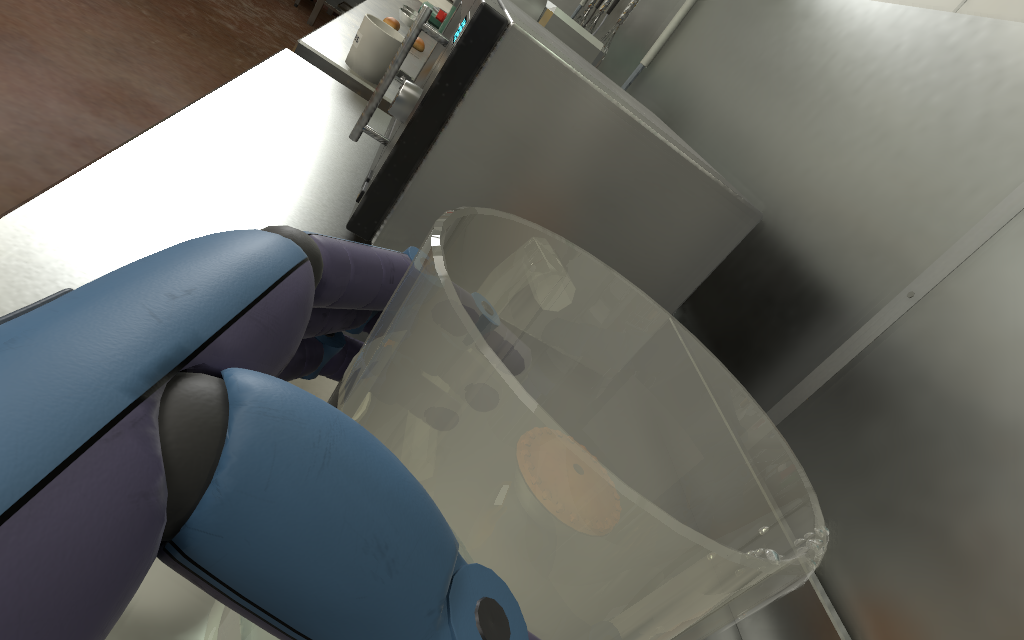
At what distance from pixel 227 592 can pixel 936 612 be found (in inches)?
22.29

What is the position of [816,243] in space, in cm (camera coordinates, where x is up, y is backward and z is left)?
(9.5, -77.9, -37.8)

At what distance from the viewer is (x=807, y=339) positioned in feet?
2.35

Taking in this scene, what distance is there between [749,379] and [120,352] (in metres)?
0.77

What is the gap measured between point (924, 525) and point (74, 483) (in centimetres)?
61.0

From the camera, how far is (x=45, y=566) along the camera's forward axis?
0.06 meters

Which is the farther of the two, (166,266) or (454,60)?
(454,60)

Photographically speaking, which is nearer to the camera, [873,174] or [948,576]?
[948,576]

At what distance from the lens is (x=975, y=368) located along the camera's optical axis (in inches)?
21.28

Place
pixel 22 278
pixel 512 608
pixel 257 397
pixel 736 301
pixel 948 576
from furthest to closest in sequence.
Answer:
1. pixel 736 301
2. pixel 948 576
3. pixel 22 278
4. pixel 512 608
5. pixel 257 397

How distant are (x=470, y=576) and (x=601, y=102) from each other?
599mm

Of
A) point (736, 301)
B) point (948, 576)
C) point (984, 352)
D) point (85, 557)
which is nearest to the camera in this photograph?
point (85, 557)

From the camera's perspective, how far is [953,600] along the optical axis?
47.1cm

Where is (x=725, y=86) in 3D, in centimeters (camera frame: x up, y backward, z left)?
(44.3, -119.0, -40.5)

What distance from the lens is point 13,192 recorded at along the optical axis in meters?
1.73

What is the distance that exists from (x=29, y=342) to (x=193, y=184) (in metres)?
0.60

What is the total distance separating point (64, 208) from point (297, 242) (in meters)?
0.45

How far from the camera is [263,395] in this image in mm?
85

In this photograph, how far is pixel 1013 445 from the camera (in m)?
0.49

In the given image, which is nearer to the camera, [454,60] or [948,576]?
[948,576]

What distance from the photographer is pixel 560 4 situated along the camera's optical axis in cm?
312.2

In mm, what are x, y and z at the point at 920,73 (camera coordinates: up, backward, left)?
(302, -768, -501)

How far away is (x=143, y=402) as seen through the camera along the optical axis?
7.5cm
